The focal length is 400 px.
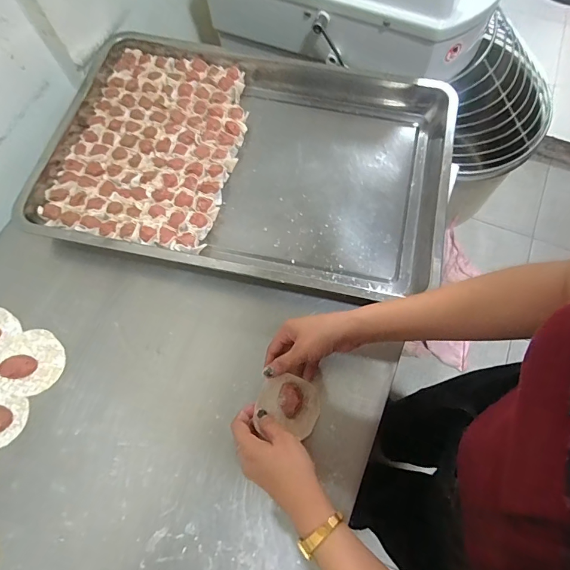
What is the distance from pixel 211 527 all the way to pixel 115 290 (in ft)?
1.09

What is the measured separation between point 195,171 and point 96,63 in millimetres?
276

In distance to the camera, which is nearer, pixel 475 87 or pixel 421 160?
pixel 421 160

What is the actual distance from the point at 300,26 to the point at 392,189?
0.37 m

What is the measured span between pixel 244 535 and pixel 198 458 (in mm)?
100

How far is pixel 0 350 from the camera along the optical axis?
545 mm

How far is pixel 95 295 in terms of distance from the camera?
1.883ft

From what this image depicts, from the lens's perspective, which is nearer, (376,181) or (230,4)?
(376,181)

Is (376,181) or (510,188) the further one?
(510,188)

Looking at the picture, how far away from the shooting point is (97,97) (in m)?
0.66

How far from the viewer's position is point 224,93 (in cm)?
64.8

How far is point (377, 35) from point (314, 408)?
2.043 ft

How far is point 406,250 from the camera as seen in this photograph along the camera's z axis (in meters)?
0.56

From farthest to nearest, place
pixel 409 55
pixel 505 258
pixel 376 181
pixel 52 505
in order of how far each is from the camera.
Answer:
pixel 505 258, pixel 409 55, pixel 376 181, pixel 52 505

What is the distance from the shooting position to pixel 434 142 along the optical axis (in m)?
0.63

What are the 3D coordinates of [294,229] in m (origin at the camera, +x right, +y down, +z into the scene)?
(0.017, -0.082, 0.588)

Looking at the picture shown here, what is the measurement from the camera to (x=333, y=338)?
0.42 metres

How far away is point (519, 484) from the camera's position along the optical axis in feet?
0.66

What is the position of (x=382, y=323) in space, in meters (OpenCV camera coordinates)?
(0.104, 0.041, 0.410)

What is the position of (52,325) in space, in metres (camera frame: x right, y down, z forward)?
(-0.310, 0.055, 0.556)

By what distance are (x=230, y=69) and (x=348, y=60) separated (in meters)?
0.24

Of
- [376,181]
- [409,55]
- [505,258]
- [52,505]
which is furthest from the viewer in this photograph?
[505,258]

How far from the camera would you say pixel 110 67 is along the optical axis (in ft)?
2.22
